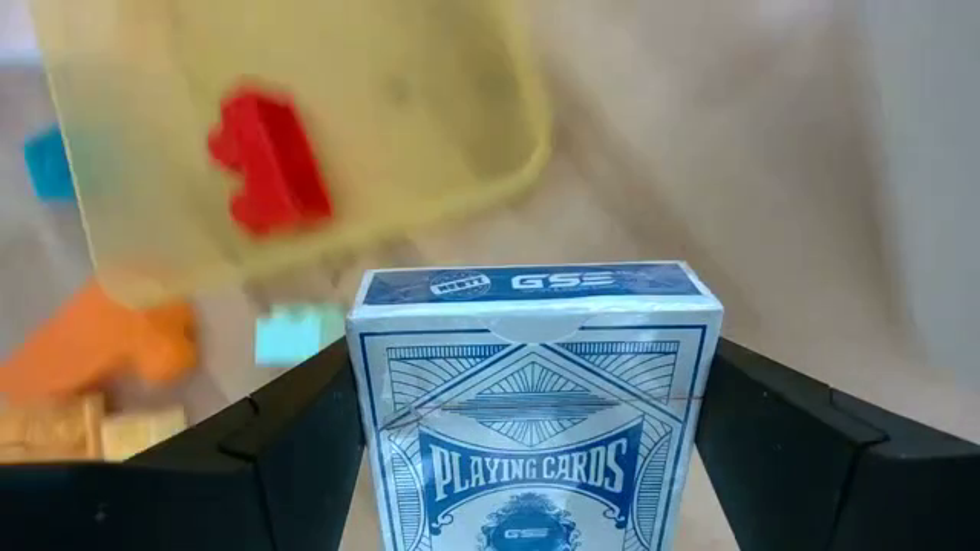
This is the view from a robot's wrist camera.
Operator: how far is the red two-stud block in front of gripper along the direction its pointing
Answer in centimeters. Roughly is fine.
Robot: 14 cm
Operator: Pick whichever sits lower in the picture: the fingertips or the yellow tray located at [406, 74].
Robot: the fingertips
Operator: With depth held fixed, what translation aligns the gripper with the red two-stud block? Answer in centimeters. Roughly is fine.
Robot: left: 12 cm; up: 3 cm
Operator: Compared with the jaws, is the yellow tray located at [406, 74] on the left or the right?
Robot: left
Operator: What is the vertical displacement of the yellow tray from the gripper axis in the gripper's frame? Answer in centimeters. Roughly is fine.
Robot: up: 6 cm
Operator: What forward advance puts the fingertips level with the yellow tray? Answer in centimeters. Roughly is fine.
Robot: 17 cm
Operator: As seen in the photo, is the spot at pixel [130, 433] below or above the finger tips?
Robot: below
